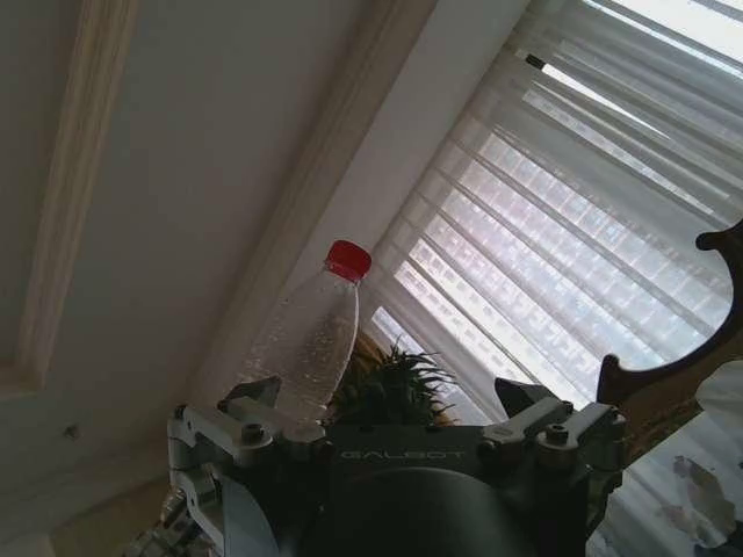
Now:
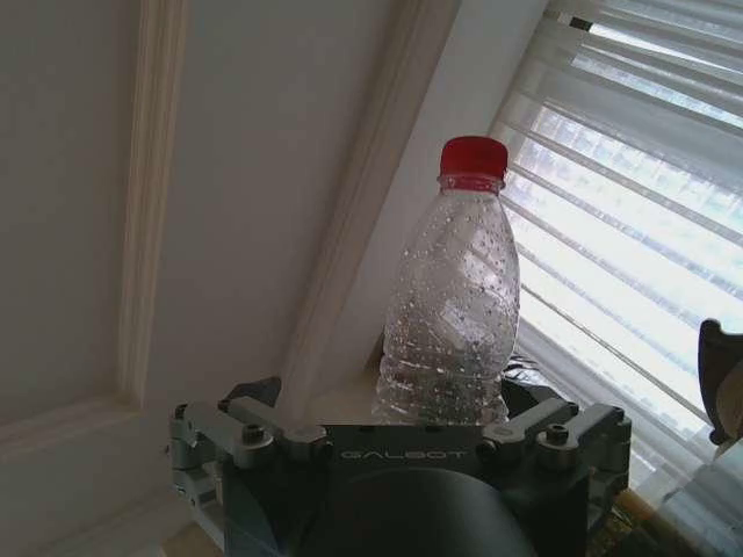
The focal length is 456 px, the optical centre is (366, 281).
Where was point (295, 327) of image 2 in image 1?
[223, 317]
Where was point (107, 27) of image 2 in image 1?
out of view
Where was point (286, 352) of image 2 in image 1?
[210, 340]
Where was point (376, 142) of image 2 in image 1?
[328, 142]
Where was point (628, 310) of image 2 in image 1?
[544, 336]
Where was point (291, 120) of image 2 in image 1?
[244, 107]
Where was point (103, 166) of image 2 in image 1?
[27, 123]
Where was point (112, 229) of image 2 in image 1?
[30, 192]
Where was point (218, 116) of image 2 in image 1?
[165, 92]
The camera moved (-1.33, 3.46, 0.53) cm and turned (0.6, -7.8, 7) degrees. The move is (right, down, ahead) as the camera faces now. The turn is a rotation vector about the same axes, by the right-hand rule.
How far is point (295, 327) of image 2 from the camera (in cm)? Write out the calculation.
Match in image 1: (223, 317)
Lens distortion: small
Corrected for the turn = (223, 317) rotated by (-0.6, 7.8, -7) degrees = (294, 334)
Parallax in y = 334 − 327 = 7 px, too small to triangulate
Depth by eye ≈ 280.0 cm
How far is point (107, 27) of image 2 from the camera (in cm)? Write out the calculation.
Match in image 1: out of view, so can't triangulate
Depth by eye ≈ 132.0 cm
